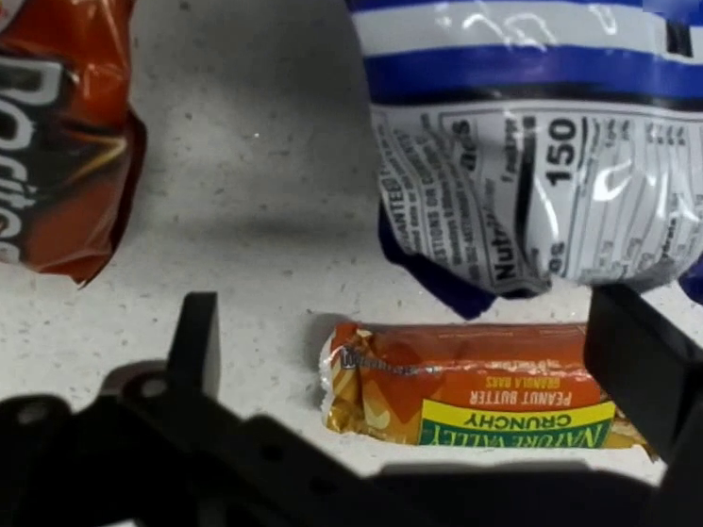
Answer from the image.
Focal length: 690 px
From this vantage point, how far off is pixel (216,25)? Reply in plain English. Somewhere near 18.9 centimeters.
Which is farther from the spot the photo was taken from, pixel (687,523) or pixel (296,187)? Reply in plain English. Pixel (296,187).
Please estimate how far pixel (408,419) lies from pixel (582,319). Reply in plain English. About 7.3 centimeters.
